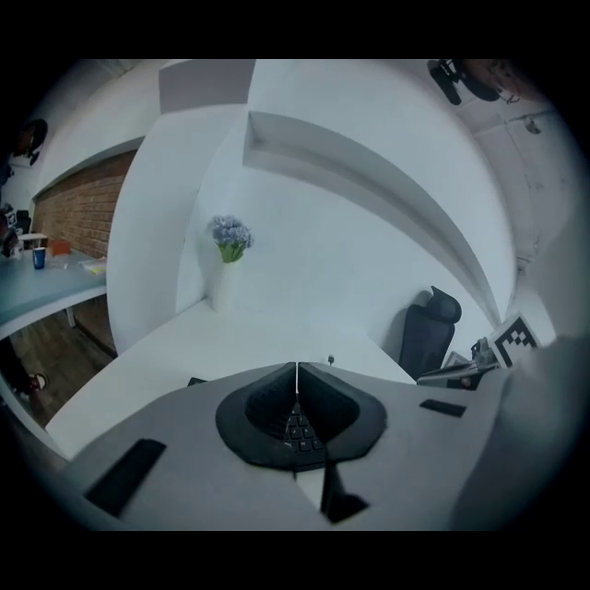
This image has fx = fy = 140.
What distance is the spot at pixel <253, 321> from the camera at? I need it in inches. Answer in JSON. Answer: {"estimate_in": 18.1}
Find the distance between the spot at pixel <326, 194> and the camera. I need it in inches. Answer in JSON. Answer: {"estimate_in": 19.0}
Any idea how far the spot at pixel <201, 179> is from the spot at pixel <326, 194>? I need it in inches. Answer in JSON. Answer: {"estimate_in": 17.5}
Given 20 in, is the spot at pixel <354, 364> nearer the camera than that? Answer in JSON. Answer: {"estimate": true}
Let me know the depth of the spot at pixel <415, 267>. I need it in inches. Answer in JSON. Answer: {"estimate_in": 24.2}
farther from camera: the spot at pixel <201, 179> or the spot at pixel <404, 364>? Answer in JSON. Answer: {"estimate": "spot at pixel <404, 364>"}
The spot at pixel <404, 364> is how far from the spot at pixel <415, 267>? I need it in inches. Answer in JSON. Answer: {"estimate_in": 20.8}
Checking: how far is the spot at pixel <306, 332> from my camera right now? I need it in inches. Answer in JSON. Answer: {"estimate_in": 19.9}
